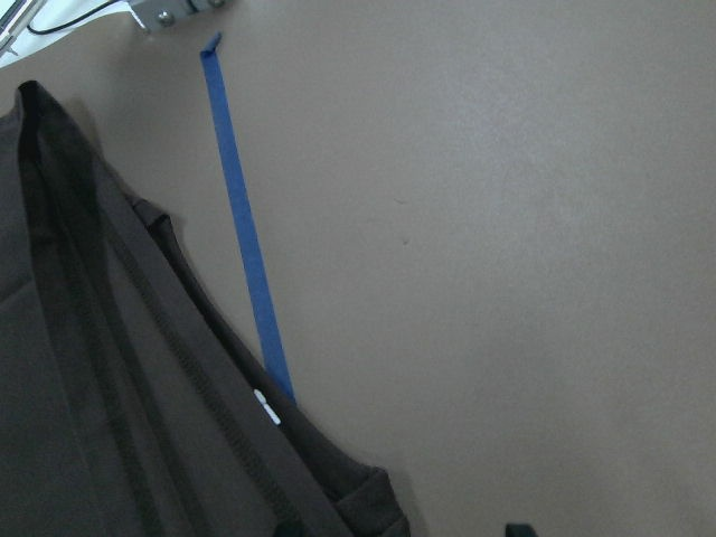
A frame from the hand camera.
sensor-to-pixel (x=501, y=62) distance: 26.9 cm.
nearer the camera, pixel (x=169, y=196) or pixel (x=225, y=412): Pixel (x=225, y=412).
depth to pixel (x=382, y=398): 22.2 cm.
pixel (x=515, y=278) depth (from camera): 22.9 cm.
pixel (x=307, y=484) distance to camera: 21.3 cm.
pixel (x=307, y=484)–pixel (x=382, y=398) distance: 4.6 cm.
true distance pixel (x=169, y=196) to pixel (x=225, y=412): 12.2 cm.
